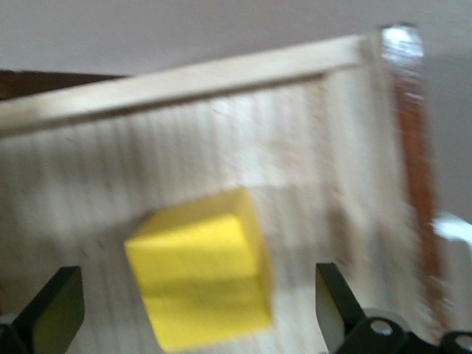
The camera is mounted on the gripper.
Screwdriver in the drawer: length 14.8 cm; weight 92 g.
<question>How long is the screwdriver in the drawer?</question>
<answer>14.8 cm</answer>
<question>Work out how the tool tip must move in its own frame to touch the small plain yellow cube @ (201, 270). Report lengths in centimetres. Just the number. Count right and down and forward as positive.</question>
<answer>(0.1, -0.8, -1.4)</answer>
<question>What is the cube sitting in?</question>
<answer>A wooden tray or box</answer>
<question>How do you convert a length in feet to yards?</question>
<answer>Divide the number of feet by 3 to get yards.</answer>
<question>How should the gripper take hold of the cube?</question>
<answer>Gently, by two opposite sides</answer>
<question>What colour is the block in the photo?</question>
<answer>Yellow</answer>
